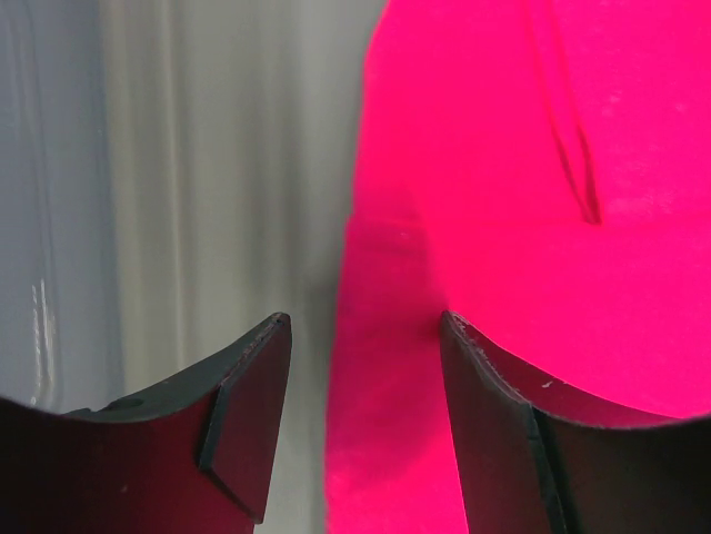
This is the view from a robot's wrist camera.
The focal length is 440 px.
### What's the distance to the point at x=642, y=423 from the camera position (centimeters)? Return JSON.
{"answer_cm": 6.1}

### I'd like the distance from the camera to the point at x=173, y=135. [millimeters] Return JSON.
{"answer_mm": 158}

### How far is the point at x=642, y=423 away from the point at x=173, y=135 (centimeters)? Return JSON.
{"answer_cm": 16.2}

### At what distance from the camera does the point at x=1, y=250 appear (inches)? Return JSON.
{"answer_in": 6.6}

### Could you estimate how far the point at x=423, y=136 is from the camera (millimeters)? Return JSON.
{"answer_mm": 145}

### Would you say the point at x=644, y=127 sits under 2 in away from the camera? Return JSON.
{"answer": false}

